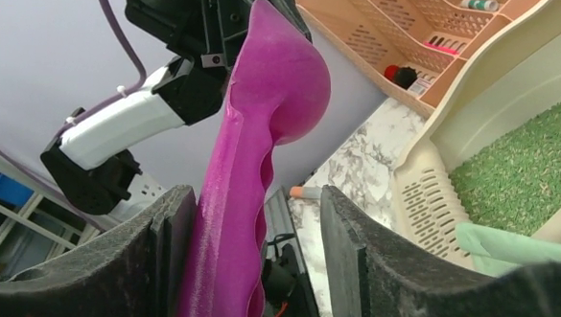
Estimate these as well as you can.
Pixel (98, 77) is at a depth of 0.808 m.
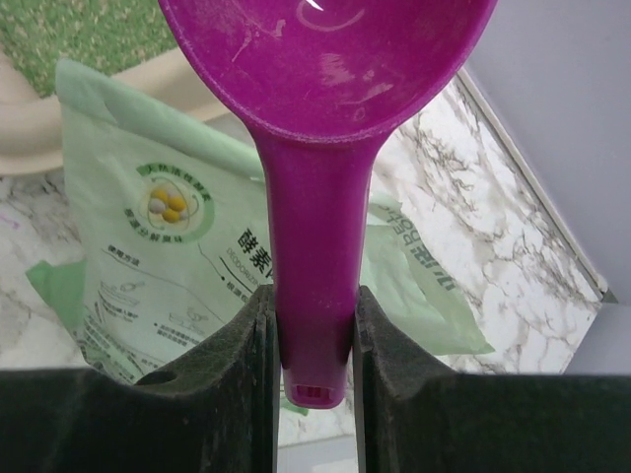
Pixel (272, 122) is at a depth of 0.081 m.
